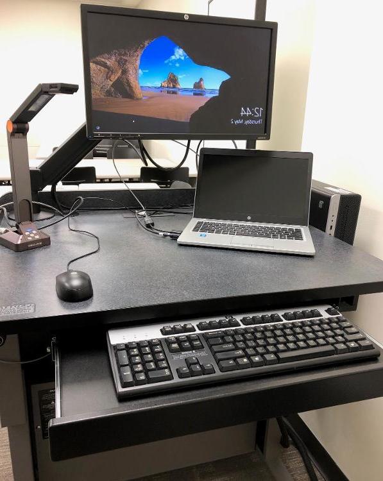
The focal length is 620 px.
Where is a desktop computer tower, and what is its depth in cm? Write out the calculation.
Position in the image: (334, 210)
Opposite edges: (312, 180), (353, 243)
Size in pixels = √((353 − 312)² + (243 − 180)²) = 75 px
Actual size ≈ 19.8 cm
Depth = focal length × actual size / size in pixels = 620 × 19.8 / 75 = 163.7 cm
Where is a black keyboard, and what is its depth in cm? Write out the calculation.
Position in the image: (232, 347)
Opposite edges: (111, 363), (365, 334)
Size in pixels = √((365 − 111)² + (363 − 334)²) = 256 px
Actual size ≈ 50.3 cm
Depth = focal length × actual size / size in pixels = 620 × 50.3 / 256 = 121.8 cm
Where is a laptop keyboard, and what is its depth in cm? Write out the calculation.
Position in the image: (249, 229)
Opposite edges: (194, 227), (302, 236)
Size in pixels = √((302 − 194)² + (236 − 227)²) = 108 px
Actual size ≈ 27.8 cm
Depth = focal length × actual size / size in pixels = 620 × 27.8 / 108 = 159.6 cm
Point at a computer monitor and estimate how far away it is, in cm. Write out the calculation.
Position in the image: (176, 74)
Opposite edges: (85, 66), (272, 83)
Size in pixels = √((272 − 85)² + (83 − 66)²) = 188 px
Actual size ≈ 47.8 cm
Depth = focal length × actual size / size in pixels = 620 × 47.8 / 188 = 157.6 cm
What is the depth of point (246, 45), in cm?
162.2
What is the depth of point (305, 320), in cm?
130.9
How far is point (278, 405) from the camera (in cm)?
118.9
